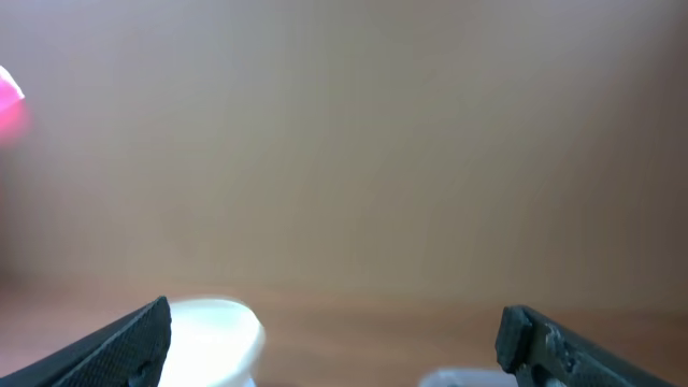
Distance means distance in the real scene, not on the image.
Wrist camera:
distance from the spot at (522, 113) to the spot at (87, 260) is roughly 96 centimetres
Between the spot at (397, 254) and the spot at (520, 276), the distance is 21 centimetres.
The spot at (409, 81) and the spot at (485, 261) are 34 centimetres apart.
The distance between the lens and the spot at (87, 260) is 81 centimetres.
